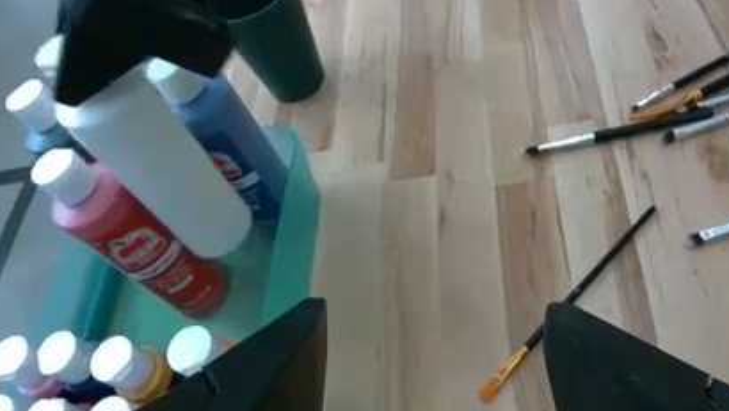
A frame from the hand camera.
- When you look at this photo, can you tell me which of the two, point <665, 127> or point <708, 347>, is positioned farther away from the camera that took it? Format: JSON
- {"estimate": "point <665, 127>"}
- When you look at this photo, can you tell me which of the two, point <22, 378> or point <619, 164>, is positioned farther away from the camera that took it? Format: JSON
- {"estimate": "point <619, 164>"}
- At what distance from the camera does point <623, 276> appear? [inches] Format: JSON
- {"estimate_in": 14.1}
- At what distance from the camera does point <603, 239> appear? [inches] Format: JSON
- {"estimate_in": 14.9}
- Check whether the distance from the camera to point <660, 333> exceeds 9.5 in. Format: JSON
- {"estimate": true}
